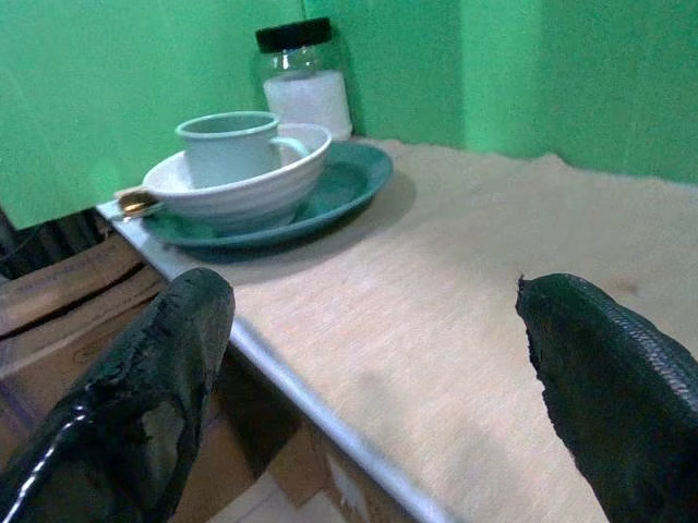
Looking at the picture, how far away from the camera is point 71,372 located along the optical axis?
0.617 meters

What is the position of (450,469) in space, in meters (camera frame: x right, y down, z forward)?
(0.041, 0.084, 0.173)

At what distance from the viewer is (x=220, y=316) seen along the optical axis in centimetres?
9.3

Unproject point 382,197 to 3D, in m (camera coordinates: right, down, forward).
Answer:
(0.033, -0.055, 0.411)

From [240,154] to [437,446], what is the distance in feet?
0.828

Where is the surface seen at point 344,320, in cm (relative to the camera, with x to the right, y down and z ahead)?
(-0.2, 3.9, 26.5)

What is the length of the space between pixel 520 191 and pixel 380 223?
4.87 inches

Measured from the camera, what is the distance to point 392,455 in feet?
0.597

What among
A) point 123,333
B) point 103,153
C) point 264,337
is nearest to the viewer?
point 123,333

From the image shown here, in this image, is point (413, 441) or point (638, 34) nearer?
point (413, 441)

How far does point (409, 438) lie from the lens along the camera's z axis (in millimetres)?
188

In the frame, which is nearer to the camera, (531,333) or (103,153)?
(531,333)

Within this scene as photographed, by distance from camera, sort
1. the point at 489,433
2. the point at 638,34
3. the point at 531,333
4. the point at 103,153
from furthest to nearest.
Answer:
the point at 103,153 → the point at 638,34 → the point at 489,433 → the point at 531,333

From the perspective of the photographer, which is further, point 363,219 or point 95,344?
point 95,344

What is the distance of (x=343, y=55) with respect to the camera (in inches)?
23.40

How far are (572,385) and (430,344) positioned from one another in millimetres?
156

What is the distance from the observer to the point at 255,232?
317 mm

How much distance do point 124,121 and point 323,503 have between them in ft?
2.477

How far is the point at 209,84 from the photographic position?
578 mm

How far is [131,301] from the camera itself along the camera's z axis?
0.681 meters

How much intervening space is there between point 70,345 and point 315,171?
1.621ft

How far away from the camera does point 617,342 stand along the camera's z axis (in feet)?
0.229

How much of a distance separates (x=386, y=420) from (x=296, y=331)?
86 mm
